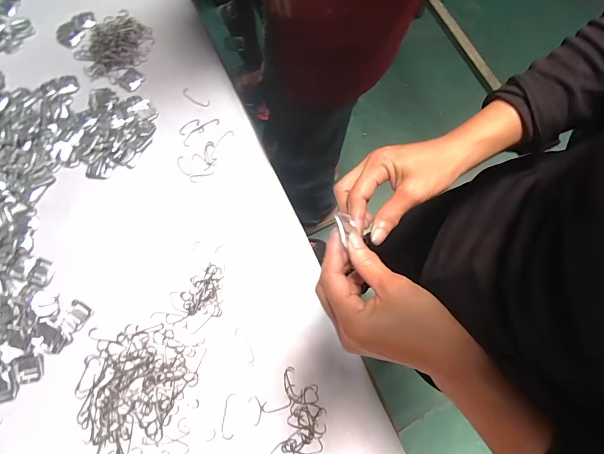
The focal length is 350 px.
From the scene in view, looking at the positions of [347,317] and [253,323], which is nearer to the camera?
[347,317]

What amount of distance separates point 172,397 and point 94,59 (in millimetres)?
492

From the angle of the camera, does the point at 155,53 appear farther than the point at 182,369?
Yes

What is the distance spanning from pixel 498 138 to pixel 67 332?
0.508m

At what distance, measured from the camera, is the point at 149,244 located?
0.452 m

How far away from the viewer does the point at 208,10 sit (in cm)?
54.7

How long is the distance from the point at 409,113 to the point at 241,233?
109.4 cm

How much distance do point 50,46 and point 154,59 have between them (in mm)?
169

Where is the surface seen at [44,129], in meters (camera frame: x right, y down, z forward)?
(-0.366, -0.138, 0.493)

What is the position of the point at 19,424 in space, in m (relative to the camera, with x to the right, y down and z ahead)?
(-0.320, 0.223, 0.393)

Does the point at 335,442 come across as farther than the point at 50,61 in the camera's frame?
No

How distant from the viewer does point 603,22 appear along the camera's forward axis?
0.286 metres

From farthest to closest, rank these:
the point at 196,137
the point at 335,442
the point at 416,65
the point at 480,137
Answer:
1. the point at 416,65
2. the point at 196,137
3. the point at 335,442
4. the point at 480,137

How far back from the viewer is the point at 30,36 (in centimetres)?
54.1

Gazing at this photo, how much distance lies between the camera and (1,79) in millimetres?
517

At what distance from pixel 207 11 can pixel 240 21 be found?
54mm

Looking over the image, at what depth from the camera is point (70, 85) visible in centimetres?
51.7

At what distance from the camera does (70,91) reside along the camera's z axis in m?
0.516

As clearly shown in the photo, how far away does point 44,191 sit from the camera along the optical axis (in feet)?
1.544

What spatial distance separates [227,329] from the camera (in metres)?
0.416

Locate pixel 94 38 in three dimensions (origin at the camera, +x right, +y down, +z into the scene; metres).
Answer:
(-0.305, -0.277, 0.511)

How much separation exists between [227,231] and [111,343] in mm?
190

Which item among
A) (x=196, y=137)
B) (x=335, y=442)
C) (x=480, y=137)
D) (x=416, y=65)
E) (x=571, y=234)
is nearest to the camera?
(x=571, y=234)
